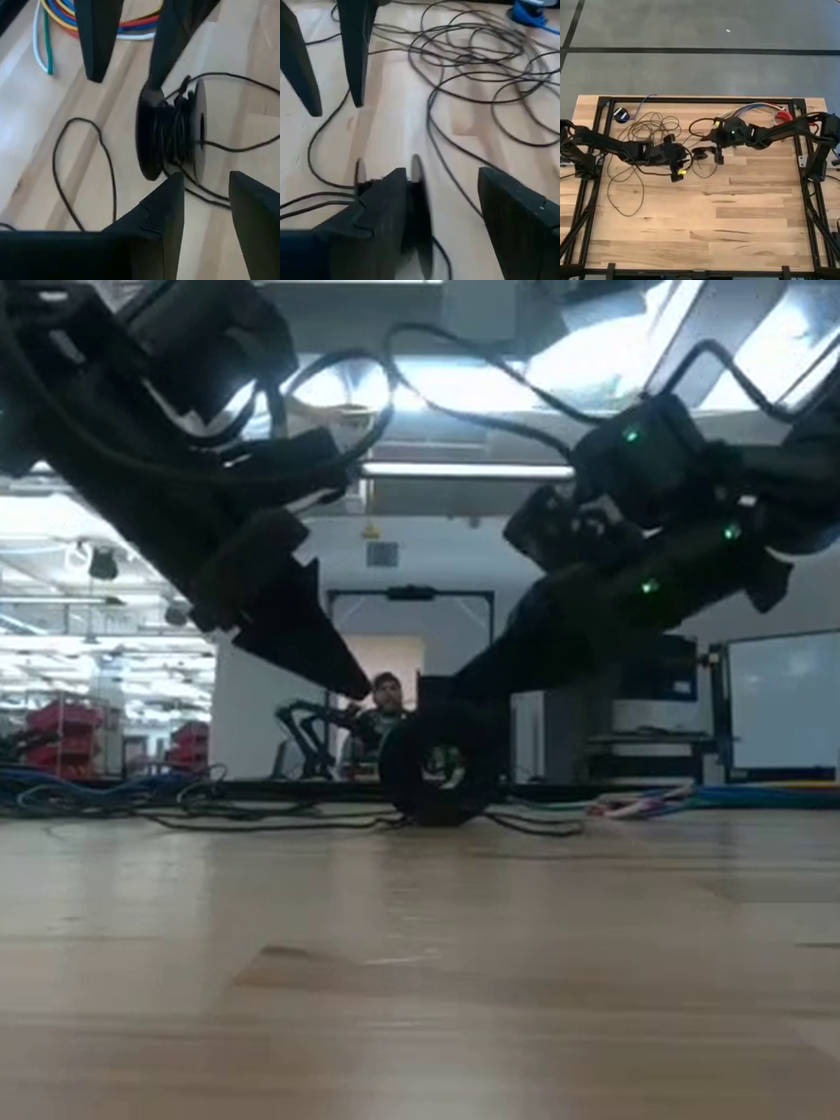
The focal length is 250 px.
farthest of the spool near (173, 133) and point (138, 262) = the spool near (173, 133)
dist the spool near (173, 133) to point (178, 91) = 0.095 m
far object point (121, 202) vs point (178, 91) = point (178, 91)
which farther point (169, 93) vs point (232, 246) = point (169, 93)
